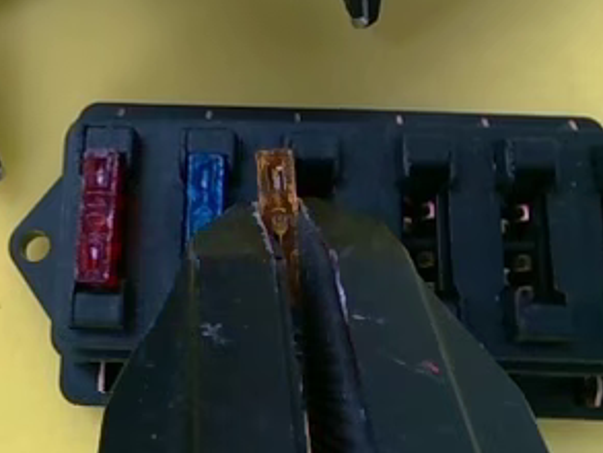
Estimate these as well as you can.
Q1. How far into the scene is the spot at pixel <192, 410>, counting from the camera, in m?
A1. Around 0.06 m.

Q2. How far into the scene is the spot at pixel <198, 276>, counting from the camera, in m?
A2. Around 0.07 m.

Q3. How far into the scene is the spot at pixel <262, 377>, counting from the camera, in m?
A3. Around 0.07 m.

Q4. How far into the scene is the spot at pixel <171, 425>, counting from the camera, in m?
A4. Around 0.06 m.

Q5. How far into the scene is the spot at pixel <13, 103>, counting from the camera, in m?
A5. Around 0.15 m.

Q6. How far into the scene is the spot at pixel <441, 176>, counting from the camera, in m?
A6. Around 0.13 m.

